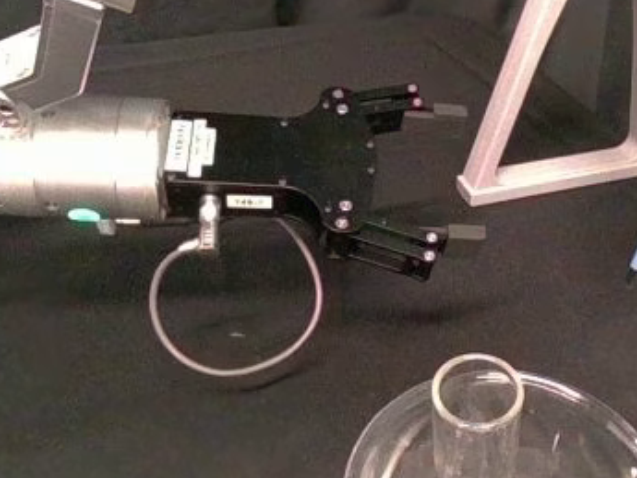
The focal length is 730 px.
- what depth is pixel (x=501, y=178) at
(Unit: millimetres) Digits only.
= 529
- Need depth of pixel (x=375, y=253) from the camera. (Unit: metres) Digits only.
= 0.347
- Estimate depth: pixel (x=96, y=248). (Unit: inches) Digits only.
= 19.2
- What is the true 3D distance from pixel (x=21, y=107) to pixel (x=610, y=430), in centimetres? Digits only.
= 25.6
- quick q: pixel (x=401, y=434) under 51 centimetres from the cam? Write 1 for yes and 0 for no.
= 1
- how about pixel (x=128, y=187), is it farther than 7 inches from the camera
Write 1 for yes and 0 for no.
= 1
